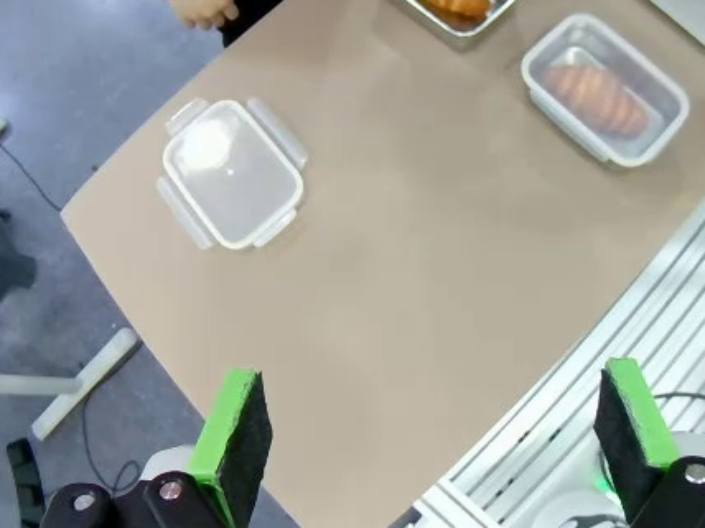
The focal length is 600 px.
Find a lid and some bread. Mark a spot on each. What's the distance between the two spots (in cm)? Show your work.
Lid: at (231, 173), depth: about 72.7 cm
Bread: at (590, 91), depth: about 72.3 cm
Offset in the image plane: about 46.5 cm
Depth offset = 72.7 - 72.3 = 0.4 cm
Straight-line distance = sqrt(offset in the image plane^2 + depth offset^2) = sqrt(46.5^2 + 0.4^2) = 46.5 cm
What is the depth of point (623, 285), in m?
0.676
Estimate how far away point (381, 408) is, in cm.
65.0
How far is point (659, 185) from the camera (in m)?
0.707
